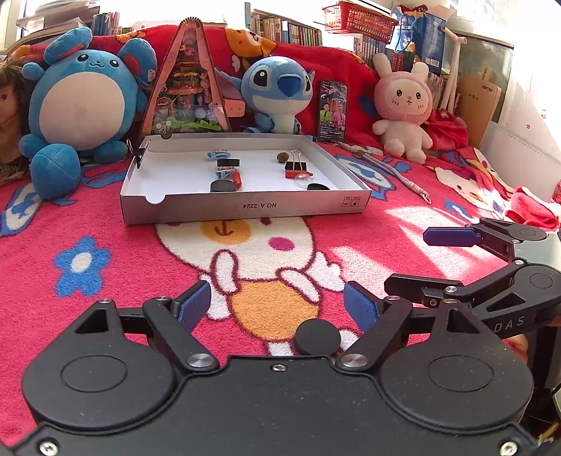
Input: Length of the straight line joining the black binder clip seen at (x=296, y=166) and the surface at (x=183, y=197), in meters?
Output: 0.216
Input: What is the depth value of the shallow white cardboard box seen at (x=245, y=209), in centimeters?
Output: 28.1
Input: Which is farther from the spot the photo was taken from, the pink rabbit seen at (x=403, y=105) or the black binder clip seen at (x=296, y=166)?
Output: pink rabbit
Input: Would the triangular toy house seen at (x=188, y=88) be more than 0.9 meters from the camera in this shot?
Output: No.
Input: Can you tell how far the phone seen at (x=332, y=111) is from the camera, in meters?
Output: 0.602
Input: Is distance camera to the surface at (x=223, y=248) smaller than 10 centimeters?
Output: No.
